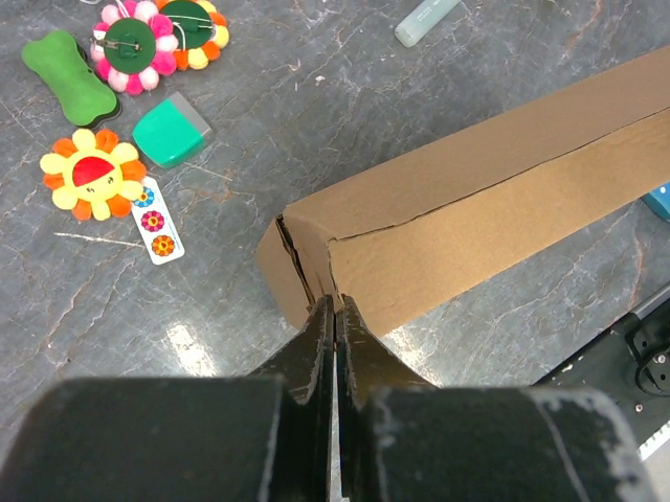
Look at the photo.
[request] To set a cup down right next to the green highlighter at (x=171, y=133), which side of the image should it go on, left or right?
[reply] Left
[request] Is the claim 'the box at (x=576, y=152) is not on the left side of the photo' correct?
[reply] Yes
